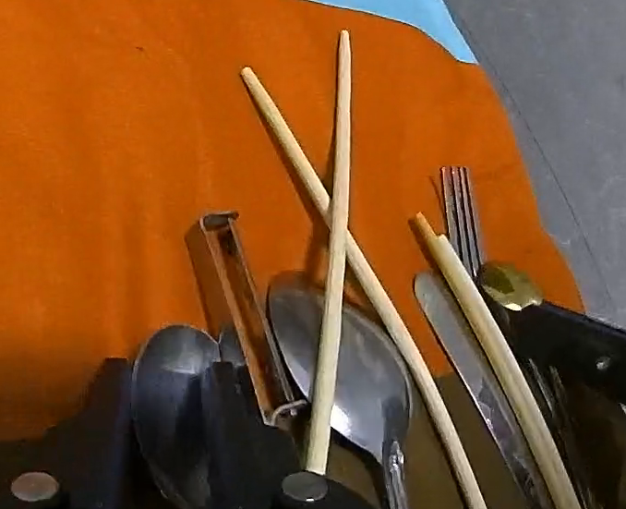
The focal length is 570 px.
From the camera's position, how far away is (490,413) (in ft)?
0.569

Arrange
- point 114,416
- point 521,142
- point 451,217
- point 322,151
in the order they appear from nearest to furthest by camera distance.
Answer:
point 114,416
point 322,151
point 451,217
point 521,142

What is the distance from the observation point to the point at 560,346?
0.624 feet

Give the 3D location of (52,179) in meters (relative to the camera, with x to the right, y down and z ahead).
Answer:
(-0.060, -0.017, 0.121)

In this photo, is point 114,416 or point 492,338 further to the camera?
point 492,338

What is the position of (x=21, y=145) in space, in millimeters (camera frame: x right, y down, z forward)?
(-68, -26, 120)

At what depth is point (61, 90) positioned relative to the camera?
0.133 m

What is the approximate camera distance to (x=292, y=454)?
0.095 metres

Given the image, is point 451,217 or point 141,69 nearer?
point 141,69

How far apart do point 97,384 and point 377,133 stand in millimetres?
140

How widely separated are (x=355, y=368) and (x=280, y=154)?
2.66 inches

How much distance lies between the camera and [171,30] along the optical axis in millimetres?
166

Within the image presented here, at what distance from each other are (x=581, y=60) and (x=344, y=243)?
0.663 meters

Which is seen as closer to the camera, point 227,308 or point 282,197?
point 227,308

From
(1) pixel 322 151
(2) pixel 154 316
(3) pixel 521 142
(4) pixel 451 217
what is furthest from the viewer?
(3) pixel 521 142

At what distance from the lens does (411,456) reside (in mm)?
144

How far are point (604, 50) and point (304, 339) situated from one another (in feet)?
2.243

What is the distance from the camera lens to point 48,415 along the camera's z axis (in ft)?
0.329

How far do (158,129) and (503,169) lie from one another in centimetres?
17.8

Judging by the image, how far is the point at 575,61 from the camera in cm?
66.9

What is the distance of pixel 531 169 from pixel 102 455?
76.1 centimetres

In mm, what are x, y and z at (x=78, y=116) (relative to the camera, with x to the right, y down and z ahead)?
(-58, -35, 133)

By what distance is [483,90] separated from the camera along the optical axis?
29.6cm
